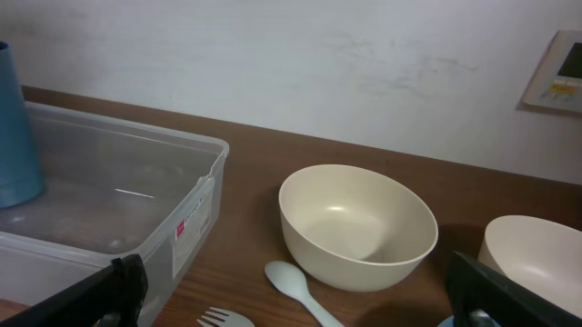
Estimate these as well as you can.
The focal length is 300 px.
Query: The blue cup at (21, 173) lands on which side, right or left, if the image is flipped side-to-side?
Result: right
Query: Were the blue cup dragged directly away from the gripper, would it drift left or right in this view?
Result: left
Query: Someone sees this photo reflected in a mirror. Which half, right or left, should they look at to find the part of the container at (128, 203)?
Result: right
